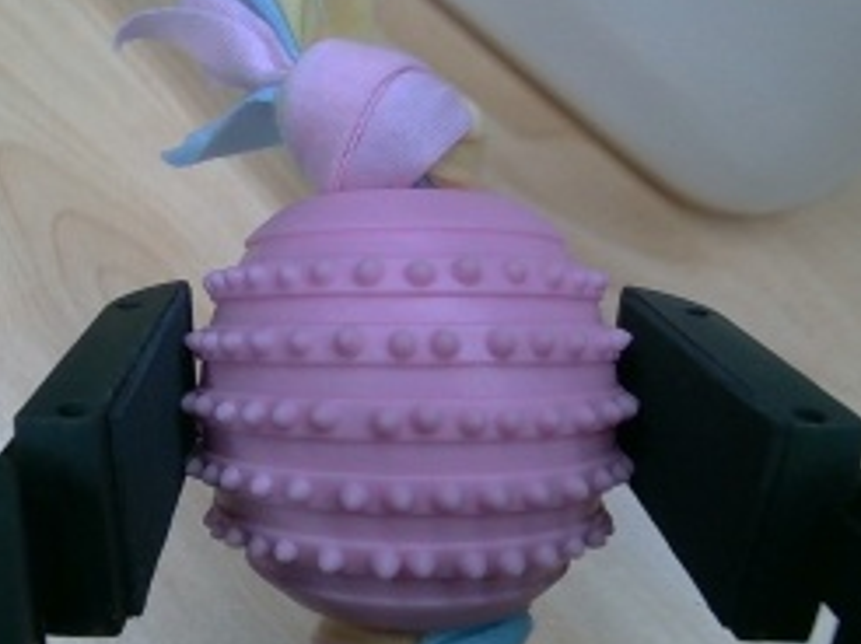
Grasp planning: width of the pink ribbed ball? Tell me briefly.
5.1 centimeters, roughly.
depth from camera for the pink ribbed ball
Tell me briefly.
Around 7.5 centimeters.
